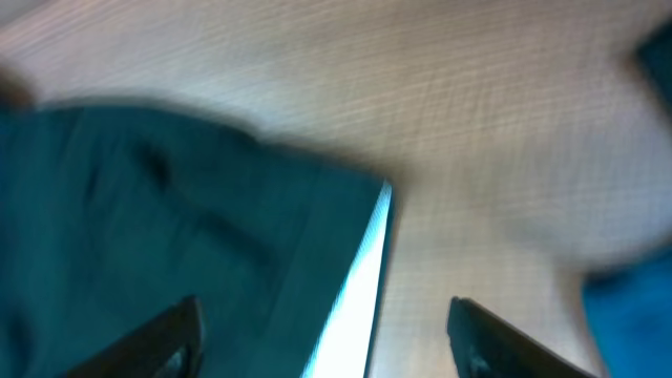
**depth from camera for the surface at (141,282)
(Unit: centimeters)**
25.7

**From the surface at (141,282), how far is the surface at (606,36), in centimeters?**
32.2

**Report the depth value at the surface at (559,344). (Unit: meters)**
0.173

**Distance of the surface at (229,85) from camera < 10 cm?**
No

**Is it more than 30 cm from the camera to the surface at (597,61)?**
No

